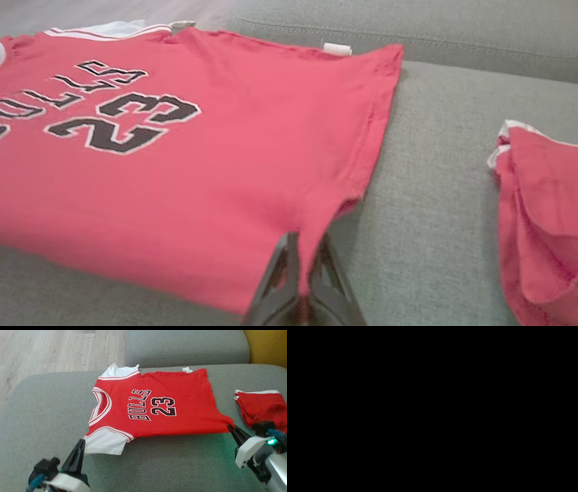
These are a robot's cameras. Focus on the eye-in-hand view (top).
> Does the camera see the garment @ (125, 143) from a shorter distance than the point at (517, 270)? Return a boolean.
false
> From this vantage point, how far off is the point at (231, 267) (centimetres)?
14.6
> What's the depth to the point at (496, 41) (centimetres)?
47.3
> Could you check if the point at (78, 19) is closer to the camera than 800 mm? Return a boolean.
false
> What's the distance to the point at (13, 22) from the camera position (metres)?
1.545
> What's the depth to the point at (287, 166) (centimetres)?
21.9
